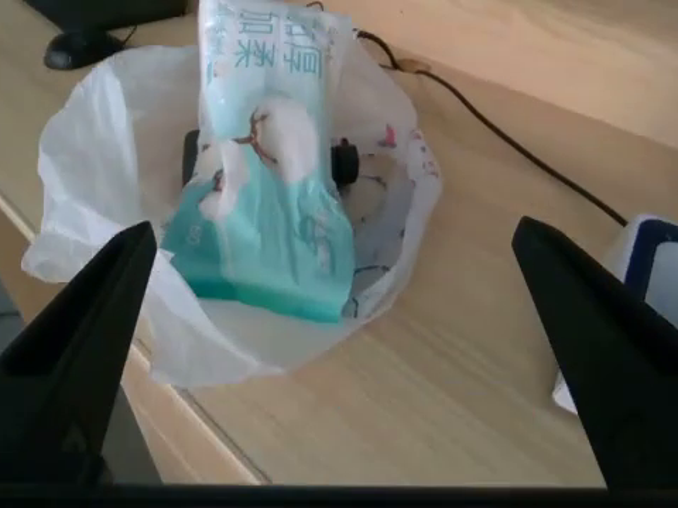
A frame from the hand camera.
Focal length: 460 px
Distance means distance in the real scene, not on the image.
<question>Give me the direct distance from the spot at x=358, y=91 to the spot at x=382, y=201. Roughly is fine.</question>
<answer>About 10 cm</answer>
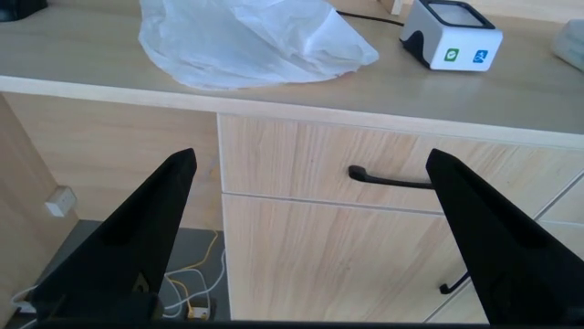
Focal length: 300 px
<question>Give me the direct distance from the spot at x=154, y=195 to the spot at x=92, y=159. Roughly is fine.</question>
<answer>About 112 cm</answer>
